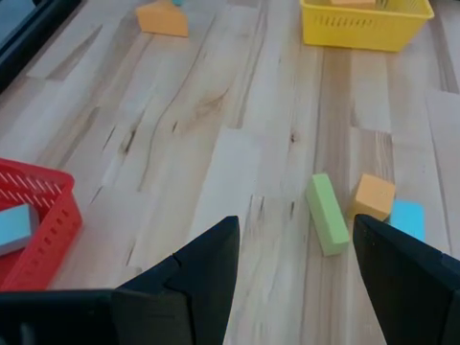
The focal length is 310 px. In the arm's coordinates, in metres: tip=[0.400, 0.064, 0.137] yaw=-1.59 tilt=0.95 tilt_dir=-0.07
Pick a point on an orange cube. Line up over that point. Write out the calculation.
Orange cube: pixel (374, 197)
Going straight down, the gripper lands at: (267, 310)
Gap right in the image ≈ 0.082 m
Gap up in the image ≈ 0.080 m
Image right, in the arm's axes = (cos(yaw), sin(yaw)) = (cos(-1.59), sin(-1.59)) = (-0.019, -1.000)
Image up, in the arm's axes = (-sin(yaw), cos(yaw)) = (1.000, -0.019)
Move = gap right · image right + gap up · image up = 0.082 · (-0.019, -1.000) + 0.080 · (1.000, -0.019) = (0.078, -0.084) m
Target = tip + move = (0.400, 0.064) + (0.078, -0.084) = (0.478, -0.020) m
Distance to move = √(0.078² + (-0.084)²) = 0.115 m
Lined up before the move (within 0.02 m)? 0.115 ≥ 0.02, so no
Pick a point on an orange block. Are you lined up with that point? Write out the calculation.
Orange block: pixel (163, 19)
Going straight down, the gripper lands at: (267, 310)
Gap right in the image ≈ -0.127 m
Gap up in the image ≈ 0.311 m
Image right, in the arm's axes = (cos(yaw), sin(yaw)) = (cos(-1.59), sin(-1.59)) = (-0.019, -1.000)
Image up, in the arm's axes = (-sin(yaw), cos(yaw)) = (1.000, -0.019)
Move = gap right · image right + gap up · image up = -0.127 · (-0.019, -1.000) + 0.311 · (1.000, -0.019) = (0.313, 0.121) m
Target = tip + move = (0.400, 0.064) + (0.313, 0.121) = (0.713, 0.185) m
Distance to move = √(0.313² + 0.121²) = 0.336 m
Lined up (within 0.02 m)? 0.336 ≥ 0.02, so no
